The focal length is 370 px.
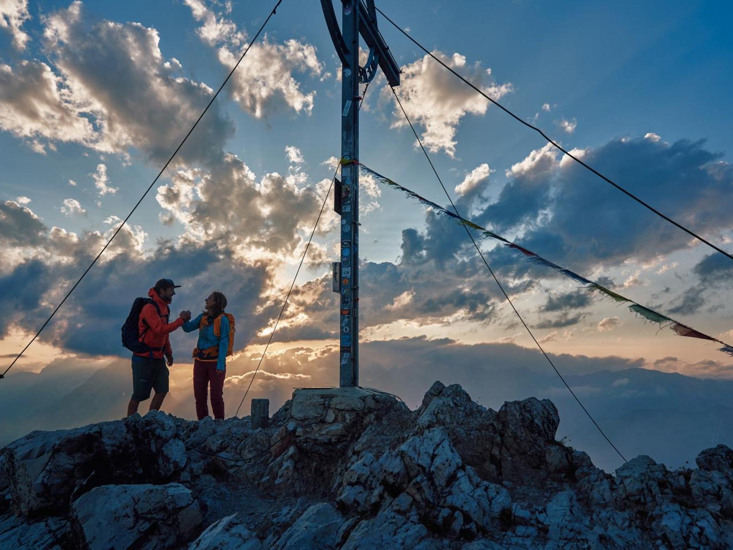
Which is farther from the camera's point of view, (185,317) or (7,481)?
(185,317)

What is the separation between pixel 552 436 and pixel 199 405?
28.3ft

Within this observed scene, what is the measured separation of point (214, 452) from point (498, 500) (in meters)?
5.66

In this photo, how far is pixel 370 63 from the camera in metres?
10.9

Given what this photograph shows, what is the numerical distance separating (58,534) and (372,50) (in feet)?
42.2

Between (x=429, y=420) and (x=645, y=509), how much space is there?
316cm

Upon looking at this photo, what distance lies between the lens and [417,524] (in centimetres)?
475

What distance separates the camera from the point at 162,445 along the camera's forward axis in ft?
22.5

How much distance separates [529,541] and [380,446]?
2.63 meters

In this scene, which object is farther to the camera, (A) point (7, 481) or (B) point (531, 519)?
(A) point (7, 481)

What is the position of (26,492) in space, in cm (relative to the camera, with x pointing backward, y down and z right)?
(-569, 340, -531)

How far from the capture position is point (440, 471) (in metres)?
5.36

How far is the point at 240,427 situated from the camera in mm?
8777

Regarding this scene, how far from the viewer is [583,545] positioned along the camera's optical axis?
4515 mm

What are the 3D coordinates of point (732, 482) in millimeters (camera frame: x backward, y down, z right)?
(-5160, 2867, 5054)

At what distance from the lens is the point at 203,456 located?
754 centimetres

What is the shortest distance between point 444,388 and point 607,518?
3394 millimetres

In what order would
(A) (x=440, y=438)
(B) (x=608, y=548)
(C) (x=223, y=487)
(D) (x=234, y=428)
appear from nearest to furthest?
(B) (x=608, y=548) → (A) (x=440, y=438) → (C) (x=223, y=487) → (D) (x=234, y=428)

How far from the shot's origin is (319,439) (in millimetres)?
7188

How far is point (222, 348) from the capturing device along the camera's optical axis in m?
9.62

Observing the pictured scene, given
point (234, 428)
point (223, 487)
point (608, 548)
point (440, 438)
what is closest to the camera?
point (608, 548)

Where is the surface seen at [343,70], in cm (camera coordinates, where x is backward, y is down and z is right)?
(-978, -541, -61)

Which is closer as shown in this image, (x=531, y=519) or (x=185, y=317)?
(x=531, y=519)
